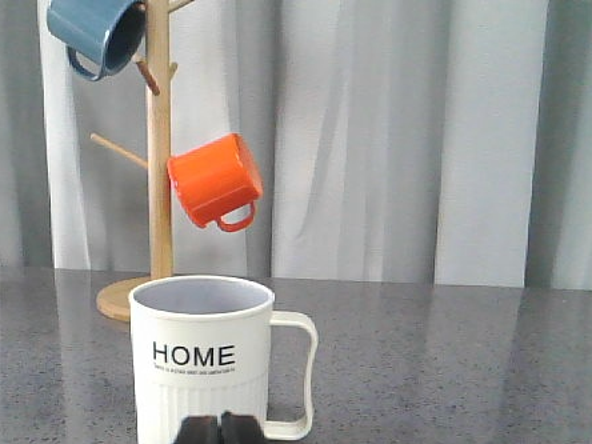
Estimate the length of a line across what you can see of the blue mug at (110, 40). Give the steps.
Physical size ≈ 7.2 cm
Endpoints: (62, 40), (140, 40)
Apparent size = 140 - 62 = 78 px
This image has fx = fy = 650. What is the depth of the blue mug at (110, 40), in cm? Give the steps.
Depth = focal length · physical size / apparent size = 650 · 7.2 / 78 = 60.0 cm
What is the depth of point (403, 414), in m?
0.445
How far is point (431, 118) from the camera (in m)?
0.712
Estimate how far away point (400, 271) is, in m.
0.762
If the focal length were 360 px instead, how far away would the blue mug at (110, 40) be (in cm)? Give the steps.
Depth = focal length · physical size / apparent size = 360 · 7.2 / 78 = 33.2 cm
